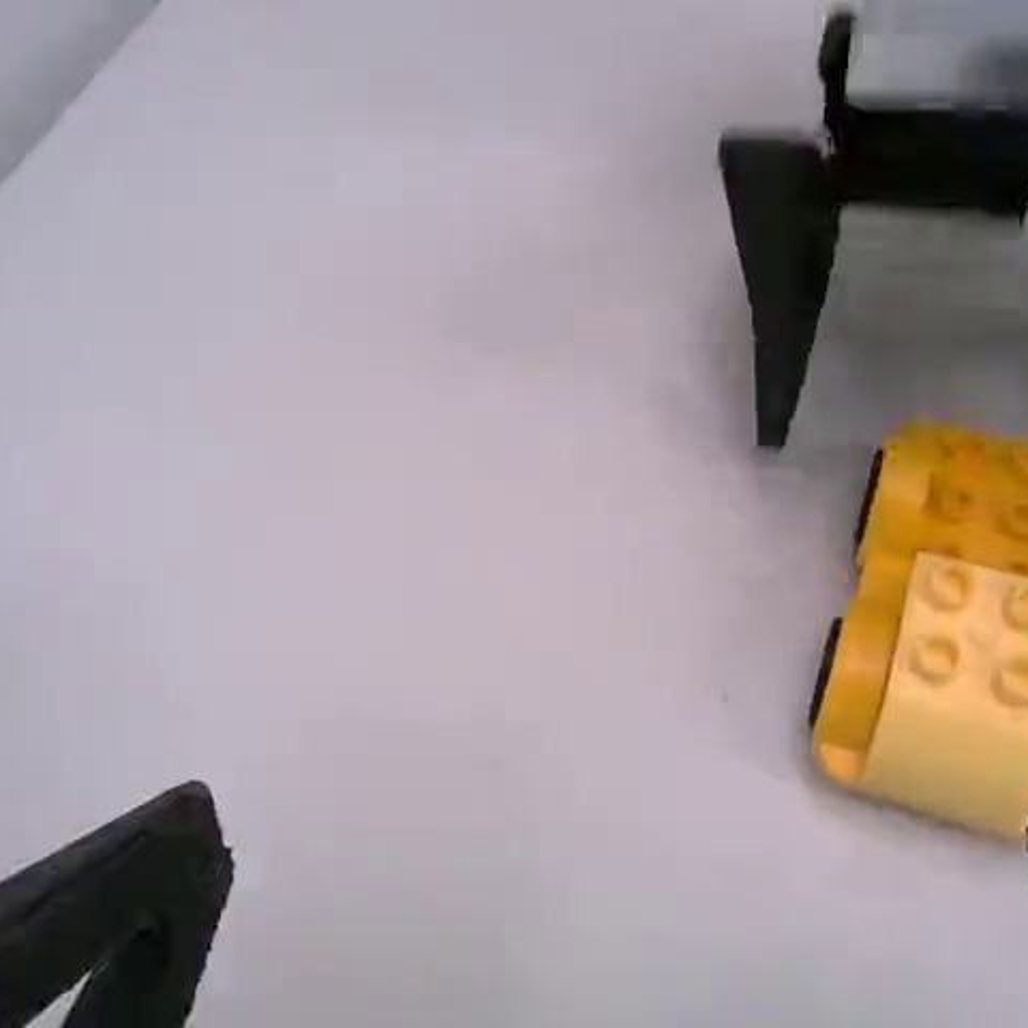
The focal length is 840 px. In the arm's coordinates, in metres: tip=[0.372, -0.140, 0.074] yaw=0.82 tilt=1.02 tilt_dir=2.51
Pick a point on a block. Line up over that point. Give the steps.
Block: at (973, 686)
Spot straight below the gripper: (718, 925)
Error right in the image: about 0.056 m
Error up in the image: about 0.038 m
Image right, in the arm's axes = (cos(yaw), sin(yaw)) = (cos(0.82), sin(0.82)) = (0.682, 0.731)
Image up, in the arm's axes = (-sin(yaw), cos(yaw)) = (-0.731, 0.682)
Move = error right * image right + error up * image up = 0.056 * (0.682, 0.731) + 0.038 * (-0.731, 0.682) = (0.010, 0.067) m
Target = tip + move = (0.372, -0.140) + (0.010, 0.067) = (0.382, -0.073) m
Length of the move = sqrt(0.010^2 + 0.067^2) = 0.068 m
Lined up before moving (within 0.02 m)? 0.068 >= 0.02, so no
